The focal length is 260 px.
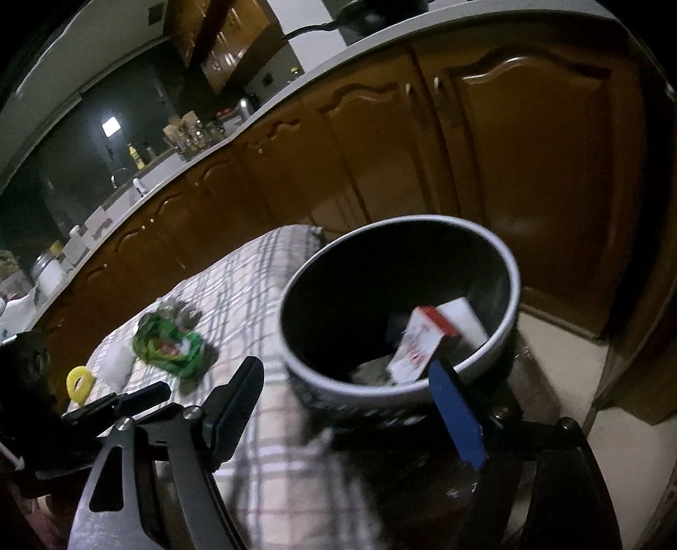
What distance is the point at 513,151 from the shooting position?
0.35 meters

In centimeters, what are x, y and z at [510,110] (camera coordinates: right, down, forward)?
(28.9, -30.4, 29.1)

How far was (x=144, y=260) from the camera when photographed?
3.839 feet

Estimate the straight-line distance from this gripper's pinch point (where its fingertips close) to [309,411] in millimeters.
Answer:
66

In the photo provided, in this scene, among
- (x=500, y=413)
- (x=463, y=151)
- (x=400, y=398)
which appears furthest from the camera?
(x=463, y=151)

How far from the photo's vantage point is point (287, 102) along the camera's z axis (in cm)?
68.8

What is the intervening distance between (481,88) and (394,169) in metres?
0.34

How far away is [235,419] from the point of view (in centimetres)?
7.7

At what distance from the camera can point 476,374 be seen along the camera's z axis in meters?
0.13

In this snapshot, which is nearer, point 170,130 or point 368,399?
point 368,399

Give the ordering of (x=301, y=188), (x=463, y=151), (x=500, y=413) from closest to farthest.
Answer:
(x=500, y=413) < (x=463, y=151) < (x=301, y=188)

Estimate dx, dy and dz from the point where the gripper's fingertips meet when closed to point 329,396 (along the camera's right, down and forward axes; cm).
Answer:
(-0.8, 2.7, 1.7)

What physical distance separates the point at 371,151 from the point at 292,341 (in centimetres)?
60.5

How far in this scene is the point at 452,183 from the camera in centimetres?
51.6

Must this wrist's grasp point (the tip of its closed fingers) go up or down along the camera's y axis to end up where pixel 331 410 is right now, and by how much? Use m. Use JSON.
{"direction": "down", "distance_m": 0.040}

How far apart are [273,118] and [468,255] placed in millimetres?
942

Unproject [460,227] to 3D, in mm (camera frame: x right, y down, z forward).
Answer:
(109, -56, 215)

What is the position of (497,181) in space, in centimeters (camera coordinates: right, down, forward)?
(31.4, -21.7, 42.2)

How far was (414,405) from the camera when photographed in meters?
0.13

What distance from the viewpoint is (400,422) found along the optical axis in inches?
5.17

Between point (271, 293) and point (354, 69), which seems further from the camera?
point (354, 69)

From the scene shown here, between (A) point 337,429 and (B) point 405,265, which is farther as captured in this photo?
(B) point 405,265

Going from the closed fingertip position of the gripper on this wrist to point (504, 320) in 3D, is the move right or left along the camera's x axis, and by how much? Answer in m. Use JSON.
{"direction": "right", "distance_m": 0.091}

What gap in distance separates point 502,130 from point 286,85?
59.43 inches

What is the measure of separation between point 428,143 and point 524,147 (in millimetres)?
217

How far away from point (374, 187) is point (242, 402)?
0.75 metres

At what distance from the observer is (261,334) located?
8.97 inches
